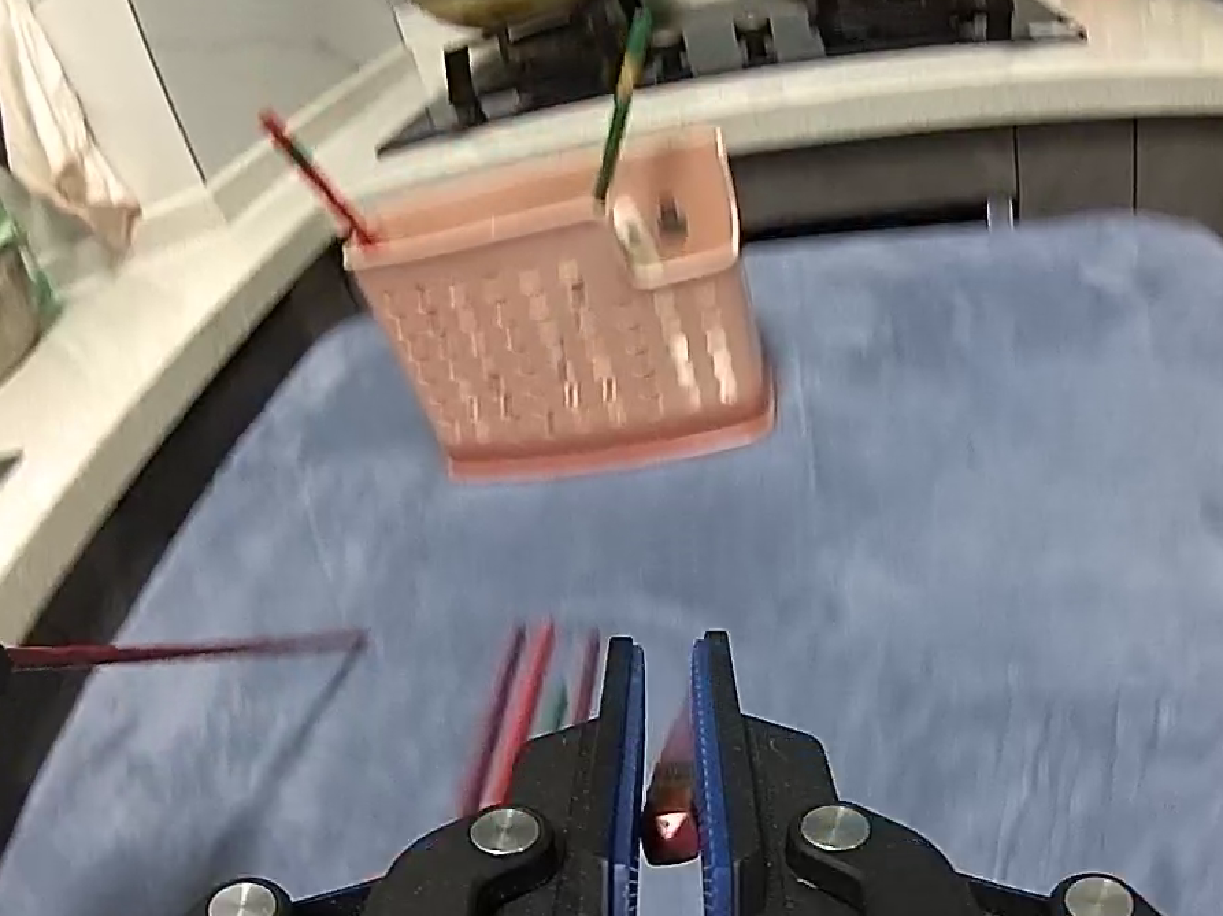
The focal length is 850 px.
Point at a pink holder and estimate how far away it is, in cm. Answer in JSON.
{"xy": [563, 336], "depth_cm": 40.1}
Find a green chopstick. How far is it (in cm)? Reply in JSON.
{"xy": [608, 169], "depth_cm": 38.7}
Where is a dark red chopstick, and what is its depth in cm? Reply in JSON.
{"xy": [304, 169], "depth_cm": 37.4}
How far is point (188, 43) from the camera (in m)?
0.750
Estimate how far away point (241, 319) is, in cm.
66.9
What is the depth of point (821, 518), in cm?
38.6
